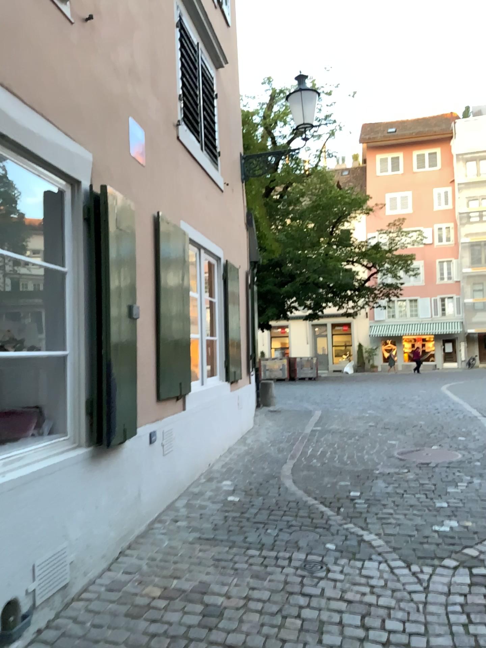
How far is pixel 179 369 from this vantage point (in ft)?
14.9

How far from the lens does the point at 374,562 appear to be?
3154 mm

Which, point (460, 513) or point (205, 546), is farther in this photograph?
point (460, 513)

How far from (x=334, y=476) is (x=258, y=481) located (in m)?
0.72

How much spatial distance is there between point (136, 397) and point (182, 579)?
3.66 feet

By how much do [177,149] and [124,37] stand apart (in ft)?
4.23

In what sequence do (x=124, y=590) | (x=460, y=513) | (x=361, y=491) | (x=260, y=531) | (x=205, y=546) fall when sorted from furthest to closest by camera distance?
1. (x=361, y=491)
2. (x=460, y=513)
3. (x=260, y=531)
4. (x=205, y=546)
5. (x=124, y=590)

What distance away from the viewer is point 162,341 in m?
4.16

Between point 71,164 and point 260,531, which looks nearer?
point 71,164

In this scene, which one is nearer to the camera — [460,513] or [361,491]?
[460,513]

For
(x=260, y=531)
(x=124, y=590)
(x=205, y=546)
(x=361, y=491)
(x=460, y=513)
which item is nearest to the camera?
(x=124, y=590)

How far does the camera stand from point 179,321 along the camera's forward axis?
4598 mm

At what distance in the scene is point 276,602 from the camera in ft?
8.82

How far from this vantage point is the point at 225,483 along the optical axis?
4.67 m

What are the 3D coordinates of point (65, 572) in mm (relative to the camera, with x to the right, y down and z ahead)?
(-877, 1270, 2688)

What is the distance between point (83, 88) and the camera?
124 inches

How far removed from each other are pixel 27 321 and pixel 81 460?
0.88 meters

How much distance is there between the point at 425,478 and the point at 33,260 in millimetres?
3720

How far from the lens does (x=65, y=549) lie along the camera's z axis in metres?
2.68

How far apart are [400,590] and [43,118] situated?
9.94 ft

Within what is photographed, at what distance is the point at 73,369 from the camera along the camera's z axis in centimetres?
307

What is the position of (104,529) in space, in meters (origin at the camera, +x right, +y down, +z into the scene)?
(-0.79, 1.22, 3.10)

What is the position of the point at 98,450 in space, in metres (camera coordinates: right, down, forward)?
(-0.82, 0.76, 3.08)
